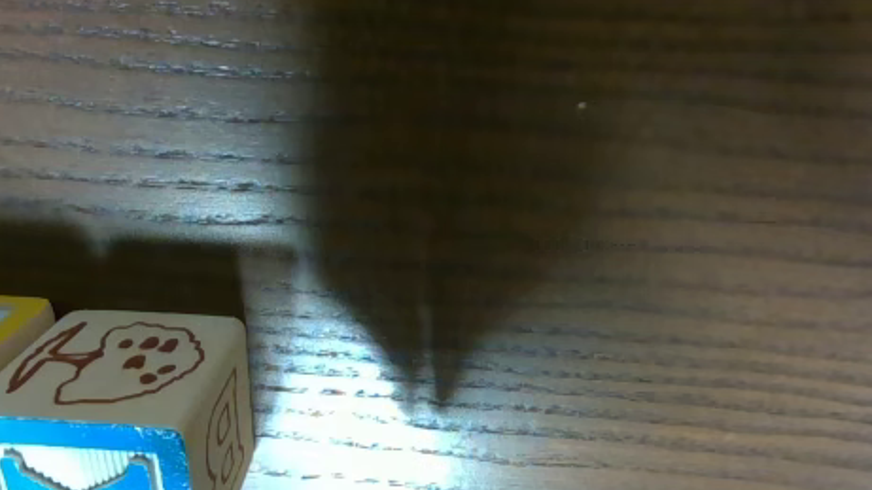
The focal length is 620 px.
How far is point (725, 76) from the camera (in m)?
0.083
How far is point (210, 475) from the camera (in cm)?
8.6
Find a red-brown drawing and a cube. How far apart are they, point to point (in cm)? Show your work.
Red-brown drawing: pixel (144, 354), depth ≈ 8.9 cm
Cube: pixel (103, 436), depth ≈ 7.5 cm
Difference in the image plane ≈ 0.9 cm
Depth difference = 8.9 - 7.5 = 1.4 cm
Straight-line distance = √(difference in the image plane² + depth difference²) = √(0.9² + 1.4²) = 1.7 cm
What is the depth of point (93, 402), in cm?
7.8
